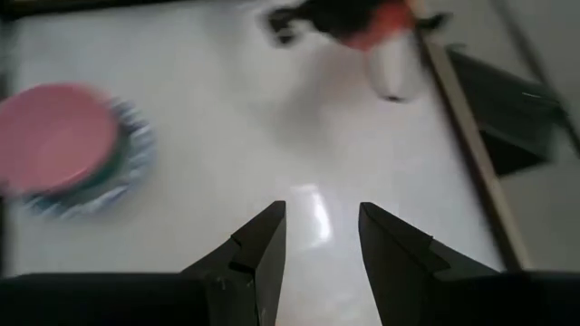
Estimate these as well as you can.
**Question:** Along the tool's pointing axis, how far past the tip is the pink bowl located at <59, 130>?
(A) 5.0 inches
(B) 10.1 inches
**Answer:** B

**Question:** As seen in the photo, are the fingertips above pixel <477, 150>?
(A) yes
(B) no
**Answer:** B

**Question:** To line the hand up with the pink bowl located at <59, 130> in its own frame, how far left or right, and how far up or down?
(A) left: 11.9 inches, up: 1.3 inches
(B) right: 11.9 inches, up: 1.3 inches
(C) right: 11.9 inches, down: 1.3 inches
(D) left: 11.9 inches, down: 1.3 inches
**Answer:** D

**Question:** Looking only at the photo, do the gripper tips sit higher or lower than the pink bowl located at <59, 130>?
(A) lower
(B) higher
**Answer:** A

